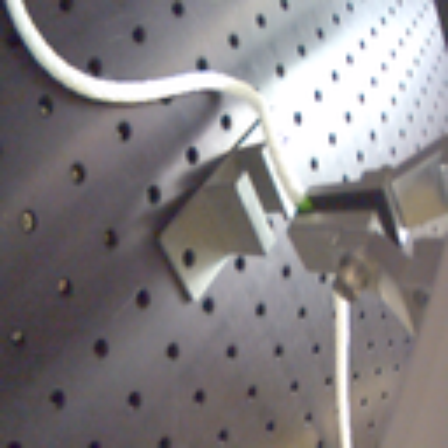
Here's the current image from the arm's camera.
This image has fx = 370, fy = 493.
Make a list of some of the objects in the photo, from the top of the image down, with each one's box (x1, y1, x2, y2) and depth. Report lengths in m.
1. white cable: [4, 0, 304, 203]; 0.149 m
2. gray metal bracket: [161, 147, 294, 301]; 0.169 m

